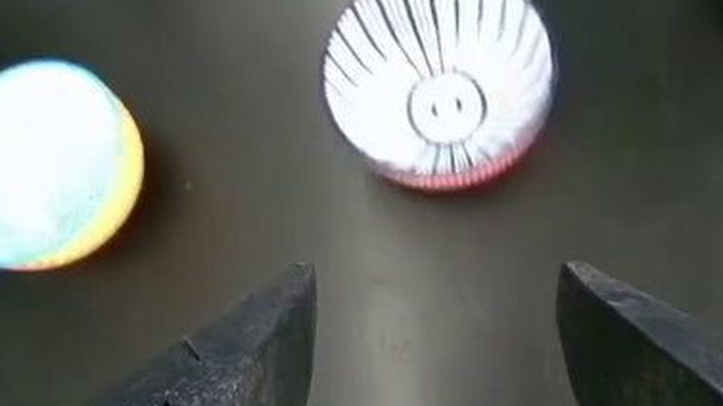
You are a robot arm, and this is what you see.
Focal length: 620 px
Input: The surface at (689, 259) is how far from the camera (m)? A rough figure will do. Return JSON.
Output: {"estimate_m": 0.31}
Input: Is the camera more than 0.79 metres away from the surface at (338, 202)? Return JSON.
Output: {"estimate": false}
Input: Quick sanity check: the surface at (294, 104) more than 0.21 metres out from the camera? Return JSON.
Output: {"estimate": true}
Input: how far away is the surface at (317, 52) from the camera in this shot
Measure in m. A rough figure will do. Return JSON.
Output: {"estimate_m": 0.40}
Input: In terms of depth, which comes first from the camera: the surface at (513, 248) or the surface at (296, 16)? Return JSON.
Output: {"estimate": "surface at (513, 248)"}
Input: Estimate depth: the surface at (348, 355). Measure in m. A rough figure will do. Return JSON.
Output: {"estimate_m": 0.33}
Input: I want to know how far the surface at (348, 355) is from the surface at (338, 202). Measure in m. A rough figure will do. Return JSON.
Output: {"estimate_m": 0.09}
